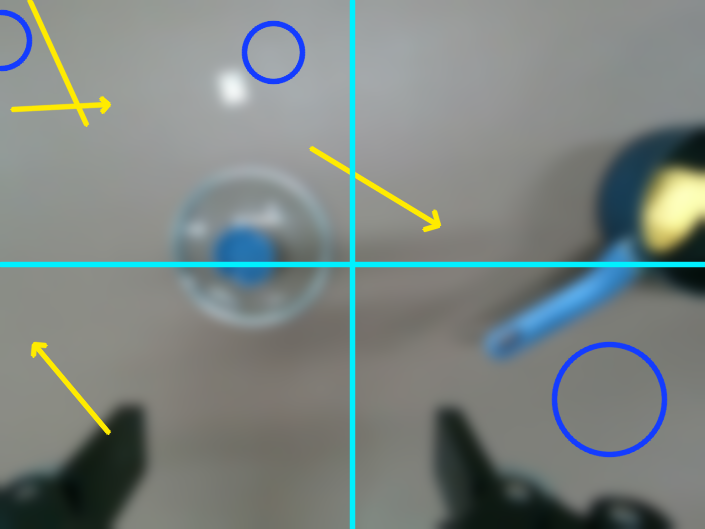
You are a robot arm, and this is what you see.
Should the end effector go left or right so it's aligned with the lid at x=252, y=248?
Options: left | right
left

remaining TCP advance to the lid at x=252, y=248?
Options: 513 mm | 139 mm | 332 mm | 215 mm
332 mm

